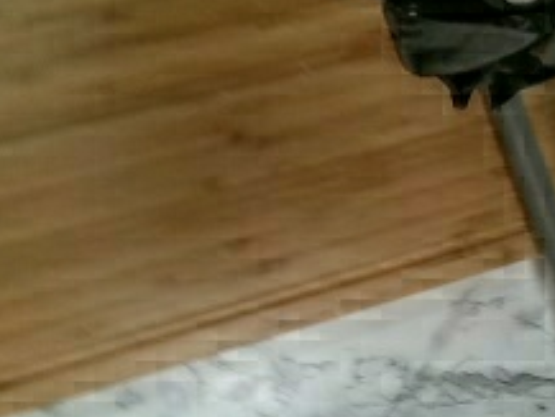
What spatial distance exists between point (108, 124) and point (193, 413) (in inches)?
6.19

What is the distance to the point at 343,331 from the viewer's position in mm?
429

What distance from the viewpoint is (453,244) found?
0.424m

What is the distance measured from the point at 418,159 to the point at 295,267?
0.090m

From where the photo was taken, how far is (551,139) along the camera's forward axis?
0.436m

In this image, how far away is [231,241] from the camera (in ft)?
1.363

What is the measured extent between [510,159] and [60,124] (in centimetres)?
24.0

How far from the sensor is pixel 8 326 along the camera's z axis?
1.320 feet

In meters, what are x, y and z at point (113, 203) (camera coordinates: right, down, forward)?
(-0.084, -0.002, 0.414)

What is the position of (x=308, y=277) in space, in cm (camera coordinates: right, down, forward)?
(1.6, 3.6, 41.5)

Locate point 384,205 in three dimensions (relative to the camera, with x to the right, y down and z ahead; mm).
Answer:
(58, -1, 424)

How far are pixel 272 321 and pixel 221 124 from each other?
0.354 ft

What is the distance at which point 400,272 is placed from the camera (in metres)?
0.419

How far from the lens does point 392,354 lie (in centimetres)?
42.9

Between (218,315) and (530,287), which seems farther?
(530,287)

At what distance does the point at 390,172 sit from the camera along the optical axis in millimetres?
427

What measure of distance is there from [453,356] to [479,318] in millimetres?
26

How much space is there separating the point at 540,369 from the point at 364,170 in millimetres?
152

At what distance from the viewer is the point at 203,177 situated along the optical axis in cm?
42.0
